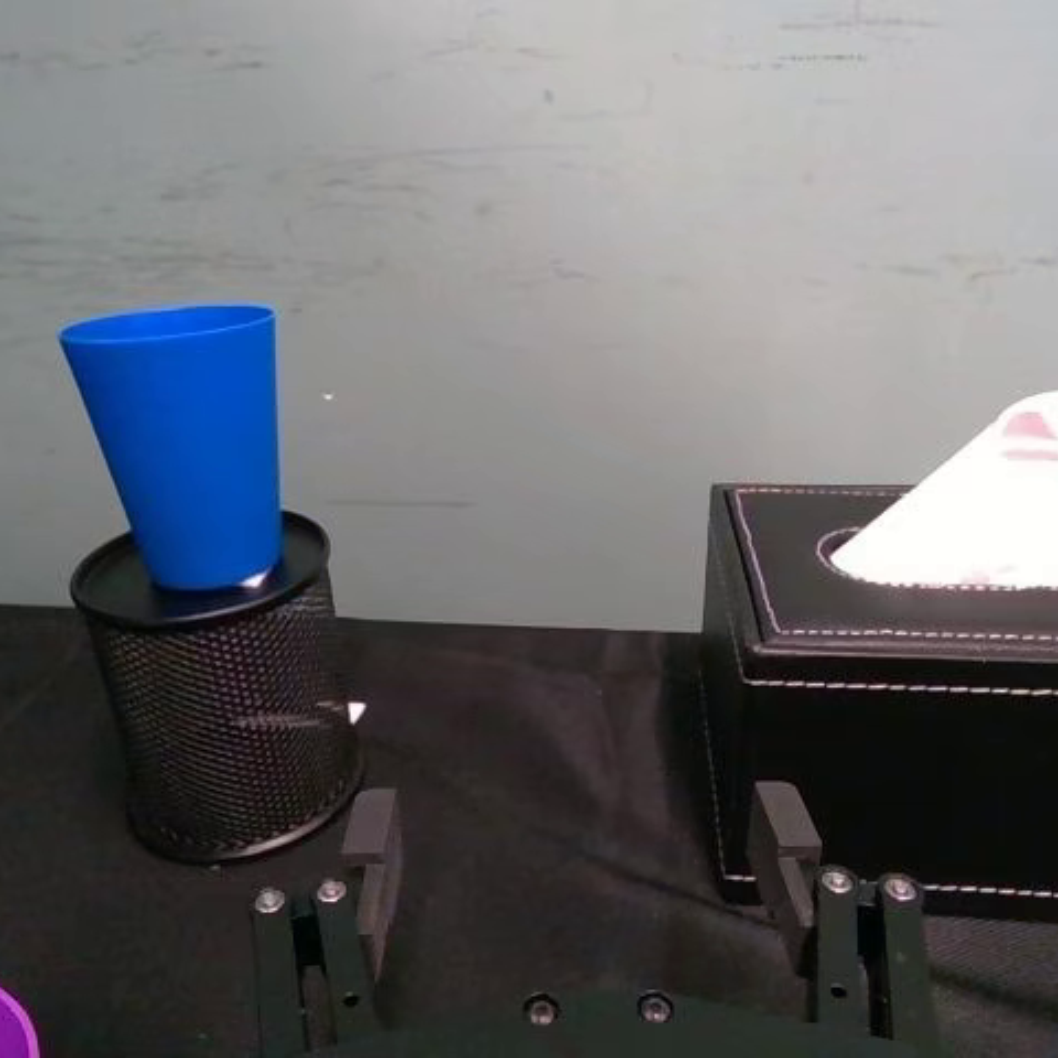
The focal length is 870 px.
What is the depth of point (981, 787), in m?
0.246
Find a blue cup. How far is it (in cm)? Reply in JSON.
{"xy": [177, 384], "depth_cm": 24.4}
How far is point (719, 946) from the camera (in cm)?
26.0
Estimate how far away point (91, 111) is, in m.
0.627
